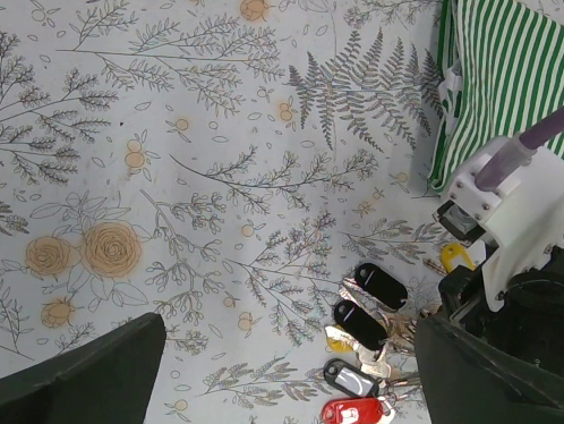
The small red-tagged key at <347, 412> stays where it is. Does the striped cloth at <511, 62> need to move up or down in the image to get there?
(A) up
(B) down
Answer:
(B)
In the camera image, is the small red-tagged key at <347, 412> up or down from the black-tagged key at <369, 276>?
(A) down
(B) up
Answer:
(A)
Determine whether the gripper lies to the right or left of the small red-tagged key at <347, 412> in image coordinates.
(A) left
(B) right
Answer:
(A)
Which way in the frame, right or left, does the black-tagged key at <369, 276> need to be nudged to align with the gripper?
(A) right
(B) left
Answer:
(B)
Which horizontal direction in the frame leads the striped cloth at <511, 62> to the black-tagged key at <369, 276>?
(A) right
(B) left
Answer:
(B)
